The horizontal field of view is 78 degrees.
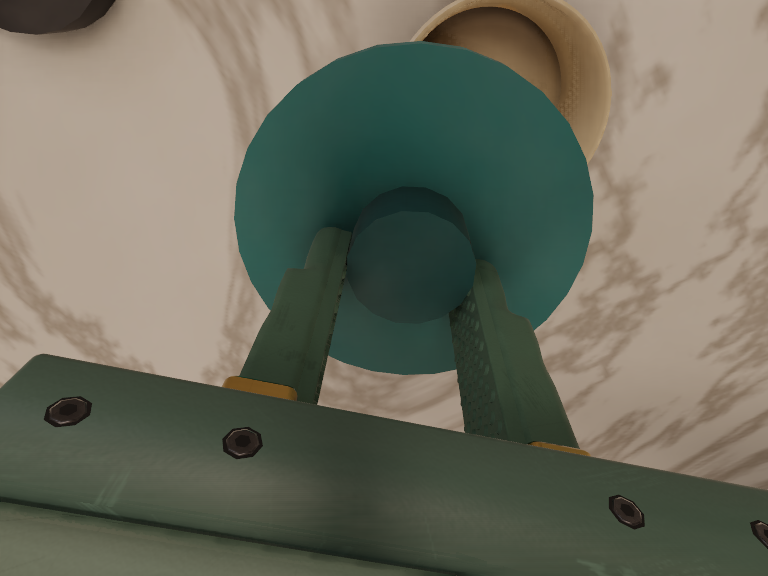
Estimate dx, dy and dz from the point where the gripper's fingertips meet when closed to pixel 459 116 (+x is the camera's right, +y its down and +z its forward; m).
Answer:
(0.015, -0.041, -0.025)

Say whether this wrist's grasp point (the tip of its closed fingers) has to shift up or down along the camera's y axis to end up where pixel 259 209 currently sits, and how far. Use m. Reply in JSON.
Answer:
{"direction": "up", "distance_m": 0.018}

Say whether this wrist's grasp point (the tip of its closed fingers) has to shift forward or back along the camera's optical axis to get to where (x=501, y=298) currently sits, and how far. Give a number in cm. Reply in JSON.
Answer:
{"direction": "back", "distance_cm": 2.2}

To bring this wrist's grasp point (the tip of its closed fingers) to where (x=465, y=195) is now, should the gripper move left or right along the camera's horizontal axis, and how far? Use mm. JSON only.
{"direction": "right", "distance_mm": 18}

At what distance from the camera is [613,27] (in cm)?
24.4

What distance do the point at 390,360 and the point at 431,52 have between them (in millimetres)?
102

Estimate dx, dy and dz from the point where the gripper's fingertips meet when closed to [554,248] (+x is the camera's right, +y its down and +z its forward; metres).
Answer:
(0.047, -0.007, -0.006)

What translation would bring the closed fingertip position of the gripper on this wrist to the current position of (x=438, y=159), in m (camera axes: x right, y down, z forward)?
(0.010, -0.031, -0.019)

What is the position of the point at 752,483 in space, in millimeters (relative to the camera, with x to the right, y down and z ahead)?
(331, 176, 424)

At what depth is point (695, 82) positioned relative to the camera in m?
0.256

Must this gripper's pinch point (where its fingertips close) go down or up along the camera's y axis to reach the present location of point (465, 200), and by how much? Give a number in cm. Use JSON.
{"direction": "up", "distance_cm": 2.0}

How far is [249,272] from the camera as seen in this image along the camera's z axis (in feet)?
0.510

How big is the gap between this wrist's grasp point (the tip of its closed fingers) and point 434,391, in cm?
24.8

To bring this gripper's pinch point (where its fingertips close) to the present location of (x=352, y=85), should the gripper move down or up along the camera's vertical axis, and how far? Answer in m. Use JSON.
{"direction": "up", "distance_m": 0.048}

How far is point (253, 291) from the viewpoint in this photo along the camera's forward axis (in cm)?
33.8

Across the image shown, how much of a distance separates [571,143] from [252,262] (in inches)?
4.02

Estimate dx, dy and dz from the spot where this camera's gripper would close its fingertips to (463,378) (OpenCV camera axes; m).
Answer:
(0.015, 0.029, -0.030)

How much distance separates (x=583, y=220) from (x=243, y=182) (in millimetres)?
102

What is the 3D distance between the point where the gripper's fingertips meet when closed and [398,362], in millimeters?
39

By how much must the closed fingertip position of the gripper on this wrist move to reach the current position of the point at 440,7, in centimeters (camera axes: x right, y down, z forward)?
(2.3, -13.9, 9.0)
